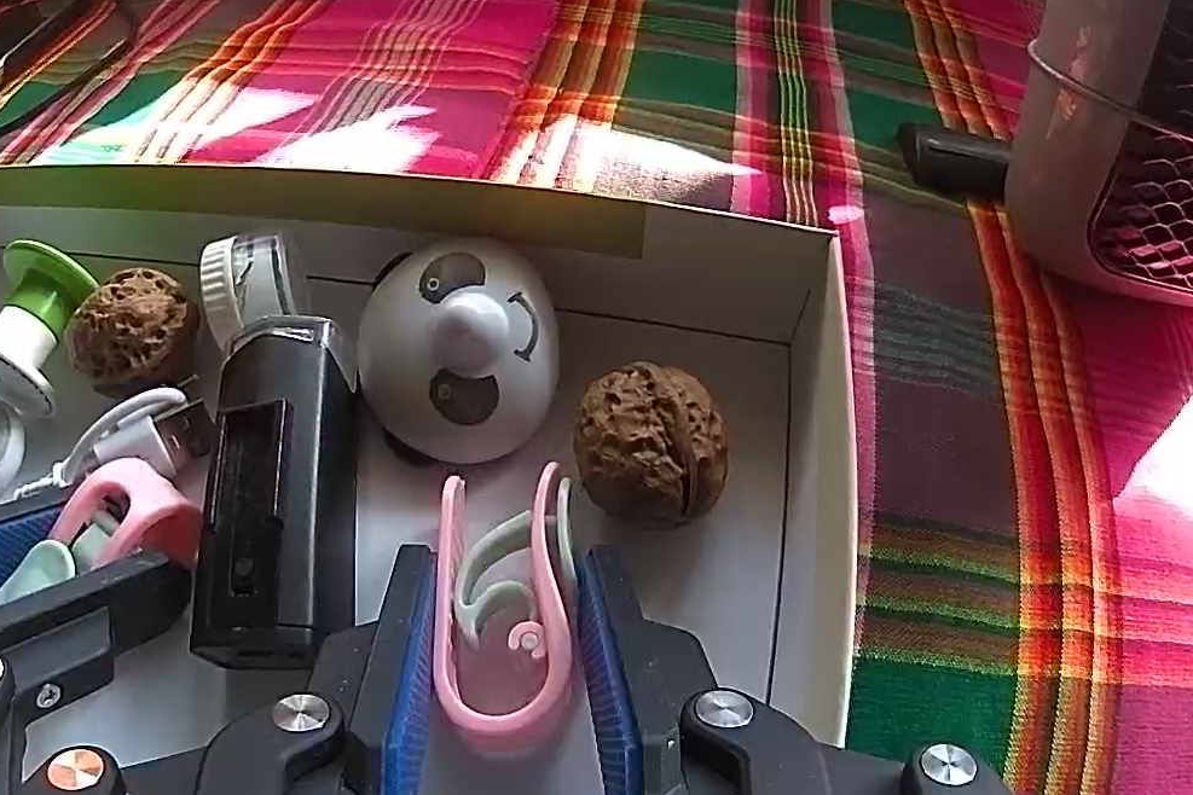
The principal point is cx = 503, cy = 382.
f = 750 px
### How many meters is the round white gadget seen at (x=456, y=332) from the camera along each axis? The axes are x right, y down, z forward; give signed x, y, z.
(-0.008, -0.009, 0.138)

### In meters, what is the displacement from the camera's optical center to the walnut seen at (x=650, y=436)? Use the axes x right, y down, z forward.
(0.025, 0.009, 0.121)

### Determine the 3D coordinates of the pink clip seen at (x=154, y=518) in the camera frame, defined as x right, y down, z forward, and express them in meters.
(-0.064, 0.025, 0.125)

